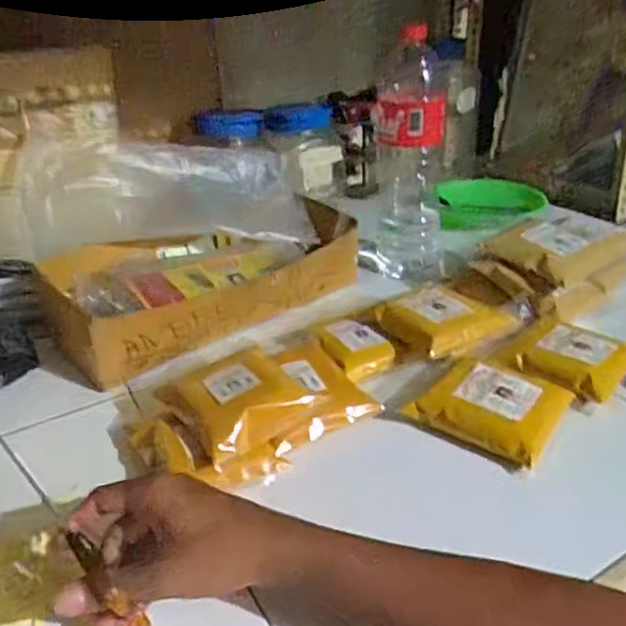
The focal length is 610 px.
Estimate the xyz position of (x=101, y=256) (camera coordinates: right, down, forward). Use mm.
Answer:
(-253, -68, 726)

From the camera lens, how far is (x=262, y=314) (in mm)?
714

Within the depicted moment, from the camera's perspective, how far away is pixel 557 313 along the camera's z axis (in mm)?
706

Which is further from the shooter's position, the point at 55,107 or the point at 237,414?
the point at 55,107

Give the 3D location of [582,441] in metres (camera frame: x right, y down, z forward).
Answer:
(0.242, 0.115, 0.547)

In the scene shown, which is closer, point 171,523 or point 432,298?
point 171,523

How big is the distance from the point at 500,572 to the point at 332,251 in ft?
1.53

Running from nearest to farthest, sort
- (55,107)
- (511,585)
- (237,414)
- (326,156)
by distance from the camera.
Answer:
(511,585) < (237,414) < (55,107) < (326,156)

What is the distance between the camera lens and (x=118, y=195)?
744mm

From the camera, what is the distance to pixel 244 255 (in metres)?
0.77

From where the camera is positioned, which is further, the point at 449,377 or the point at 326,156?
the point at 326,156

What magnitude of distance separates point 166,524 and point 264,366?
7.59 inches

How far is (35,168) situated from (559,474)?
2.106 ft

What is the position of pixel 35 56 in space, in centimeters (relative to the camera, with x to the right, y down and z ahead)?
(-31.8, -29.3, 69.6)

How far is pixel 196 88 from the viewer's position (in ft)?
3.31

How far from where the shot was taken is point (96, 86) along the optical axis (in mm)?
729

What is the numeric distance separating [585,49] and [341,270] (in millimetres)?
602

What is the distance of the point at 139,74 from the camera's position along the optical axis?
95.0cm

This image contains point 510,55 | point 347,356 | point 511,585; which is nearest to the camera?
point 511,585

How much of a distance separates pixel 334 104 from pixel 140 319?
62.8 cm

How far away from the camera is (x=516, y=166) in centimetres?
118.7

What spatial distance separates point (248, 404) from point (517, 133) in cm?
91.0

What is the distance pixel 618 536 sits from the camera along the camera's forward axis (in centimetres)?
50.7
